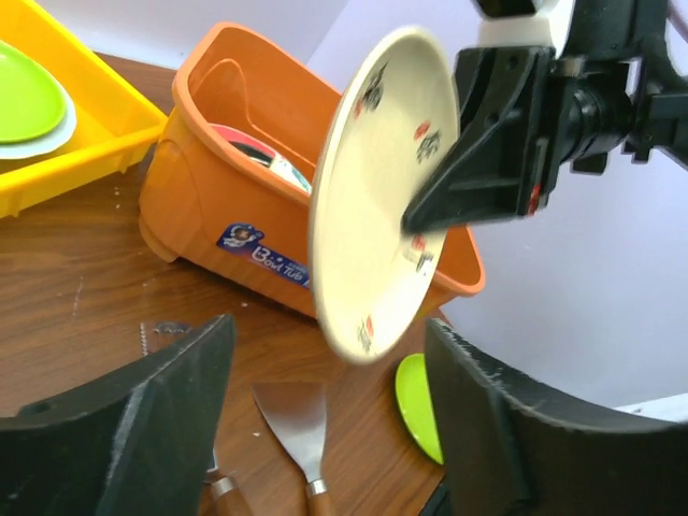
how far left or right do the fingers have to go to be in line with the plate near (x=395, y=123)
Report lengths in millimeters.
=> 30 mm to the right
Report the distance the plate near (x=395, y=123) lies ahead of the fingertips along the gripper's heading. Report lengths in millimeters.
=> 105 mm
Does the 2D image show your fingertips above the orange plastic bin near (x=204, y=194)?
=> no
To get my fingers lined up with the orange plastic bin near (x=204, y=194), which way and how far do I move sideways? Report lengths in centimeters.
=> 11.5 cm to the left
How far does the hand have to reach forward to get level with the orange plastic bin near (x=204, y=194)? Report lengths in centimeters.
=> 20.0 cm
